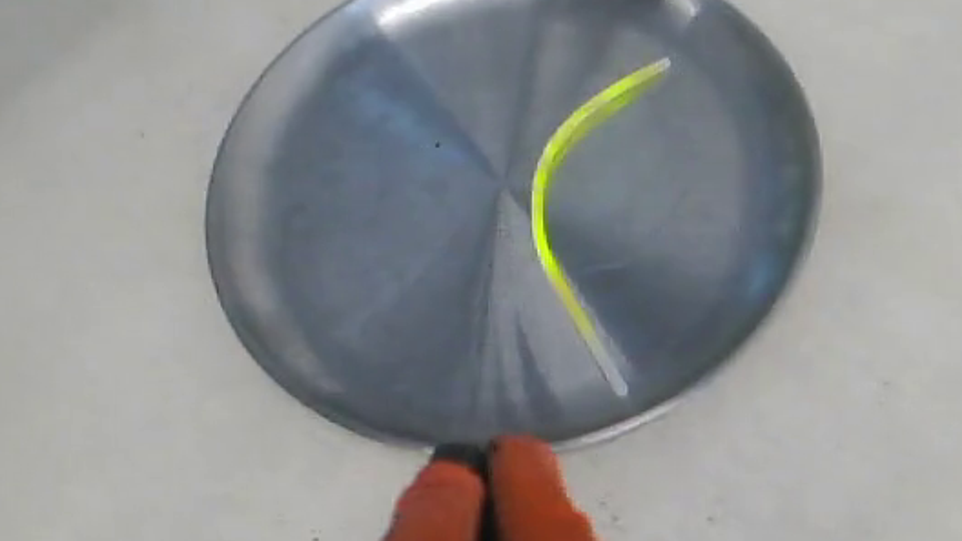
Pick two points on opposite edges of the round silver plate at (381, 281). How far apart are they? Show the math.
Physical size ≈ 25.5 cm
Edge pixels: (208, 199), (816, 190)
Size in pixels = √((816 - 208)² + (199 - 190)²) = 608 px
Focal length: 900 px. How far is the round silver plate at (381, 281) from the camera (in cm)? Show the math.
Distance from the camera = focal length · physical size / size in pixels = 900 · 25.5 / 608 = 37.7 cm
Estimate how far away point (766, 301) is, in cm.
33.6
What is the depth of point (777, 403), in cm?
32.9
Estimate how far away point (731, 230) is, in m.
0.362
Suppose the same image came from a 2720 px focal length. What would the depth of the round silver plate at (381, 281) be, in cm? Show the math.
Distance from the camera = focal length · physical size / size in pixels = 2720 · 25.5 / 608 = 114.1 cm
